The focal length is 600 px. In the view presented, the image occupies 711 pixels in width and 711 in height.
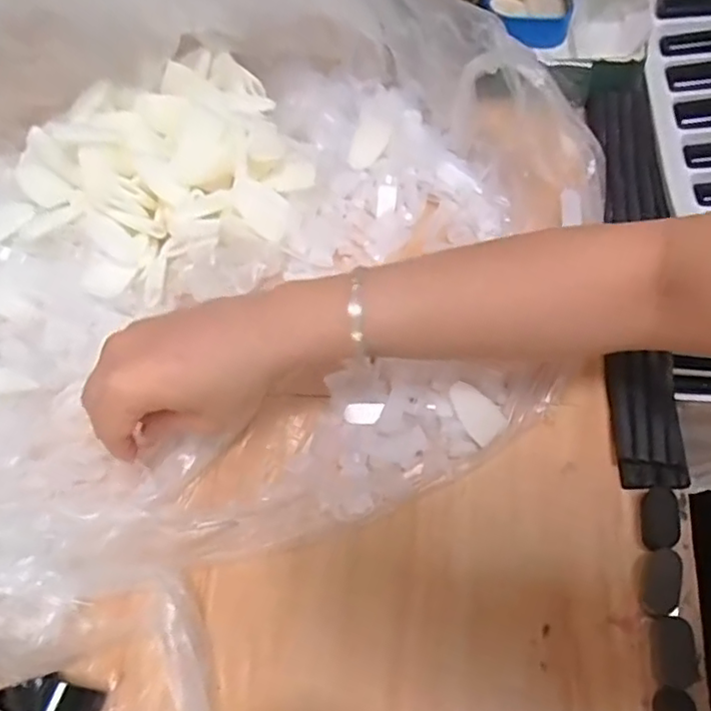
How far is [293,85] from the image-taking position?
1.725 feet

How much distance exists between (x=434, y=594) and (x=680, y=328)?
20.3 cm

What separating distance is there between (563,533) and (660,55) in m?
0.47

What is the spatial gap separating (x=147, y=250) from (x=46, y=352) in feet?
0.32

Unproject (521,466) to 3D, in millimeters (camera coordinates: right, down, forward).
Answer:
(106, 71, 361)

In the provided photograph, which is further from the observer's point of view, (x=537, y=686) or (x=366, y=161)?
(x=366, y=161)

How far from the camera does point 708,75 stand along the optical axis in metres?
0.55

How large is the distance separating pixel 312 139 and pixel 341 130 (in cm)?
2.5

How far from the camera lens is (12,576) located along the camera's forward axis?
33.3 centimetres

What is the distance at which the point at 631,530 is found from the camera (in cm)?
33.6

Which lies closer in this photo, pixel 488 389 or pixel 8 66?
pixel 488 389

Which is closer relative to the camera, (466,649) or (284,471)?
(466,649)

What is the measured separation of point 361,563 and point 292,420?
0.352ft

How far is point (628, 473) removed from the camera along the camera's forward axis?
1.151ft

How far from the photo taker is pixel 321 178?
48.5 centimetres

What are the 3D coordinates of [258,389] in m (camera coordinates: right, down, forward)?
(-0.048, 0.020, 0.323)

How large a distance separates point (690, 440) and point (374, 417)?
564 millimetres

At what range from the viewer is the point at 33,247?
1.531 ft

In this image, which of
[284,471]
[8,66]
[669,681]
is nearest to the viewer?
[669,681]

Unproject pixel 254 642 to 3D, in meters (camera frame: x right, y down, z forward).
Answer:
(-0.058, 0.171, 0.345)

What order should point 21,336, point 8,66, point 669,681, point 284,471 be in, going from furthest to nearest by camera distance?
point 8,66 → point 21,336 → point 284,471 → point 669,681

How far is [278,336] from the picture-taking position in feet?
1.04

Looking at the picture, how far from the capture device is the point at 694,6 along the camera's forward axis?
58.1cm
